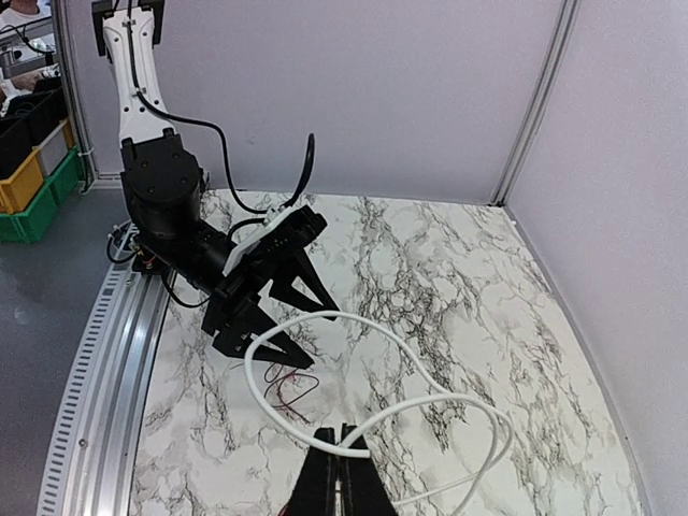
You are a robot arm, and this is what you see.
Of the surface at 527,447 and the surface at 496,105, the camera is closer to the surface at 527,447.
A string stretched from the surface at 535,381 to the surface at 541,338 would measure 0.09 m.
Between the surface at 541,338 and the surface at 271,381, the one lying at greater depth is the surface at 541,338.
